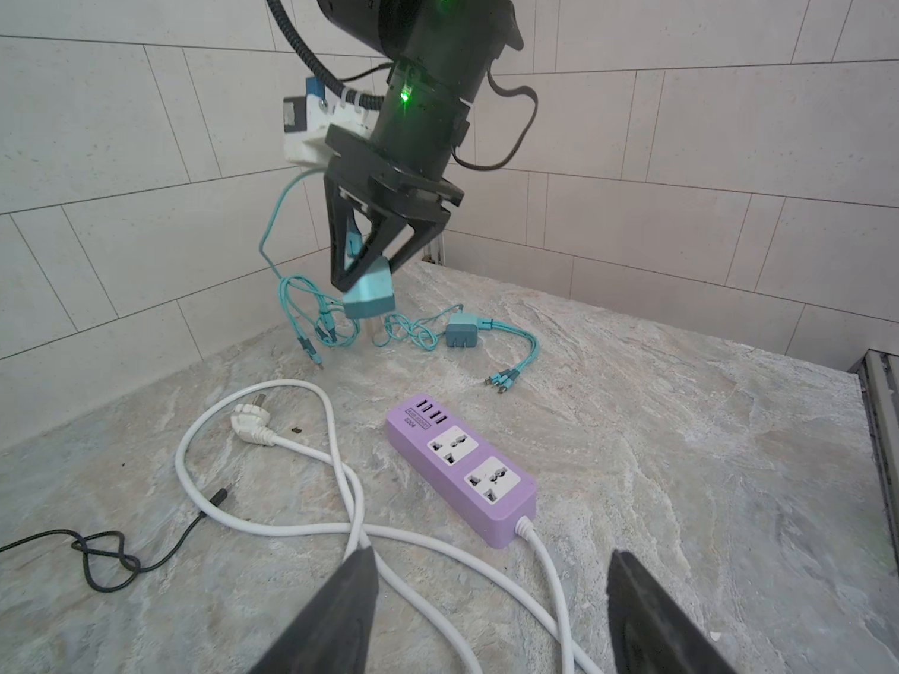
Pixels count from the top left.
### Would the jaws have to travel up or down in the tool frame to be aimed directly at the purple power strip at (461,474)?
down

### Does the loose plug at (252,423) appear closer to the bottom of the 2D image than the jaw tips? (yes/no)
no

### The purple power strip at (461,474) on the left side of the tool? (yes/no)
yes

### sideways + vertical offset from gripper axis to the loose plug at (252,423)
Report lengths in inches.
9.0 left; 6.2 down

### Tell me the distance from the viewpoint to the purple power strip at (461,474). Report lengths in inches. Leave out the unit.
12.8

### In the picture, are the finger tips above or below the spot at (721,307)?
below

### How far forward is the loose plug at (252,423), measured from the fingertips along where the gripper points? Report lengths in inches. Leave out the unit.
10.1

